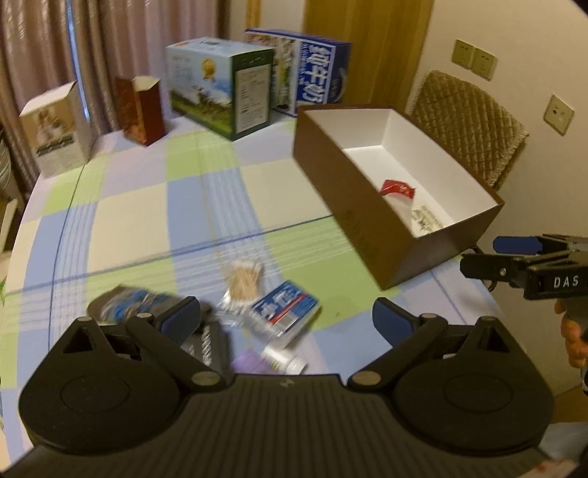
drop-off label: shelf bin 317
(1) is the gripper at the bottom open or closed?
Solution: the gripper is open.
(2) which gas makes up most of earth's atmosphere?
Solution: nitrogen
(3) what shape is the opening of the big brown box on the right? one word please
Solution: rectangular
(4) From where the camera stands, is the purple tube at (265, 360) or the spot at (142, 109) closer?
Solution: purple tube
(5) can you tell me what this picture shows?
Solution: a table with a pastel checked cloth holds a big open brown box, a few smaller boxes at the back and a cluster of small items, with black gripper parts in front.
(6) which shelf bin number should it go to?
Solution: it should go to shelf bin 317.
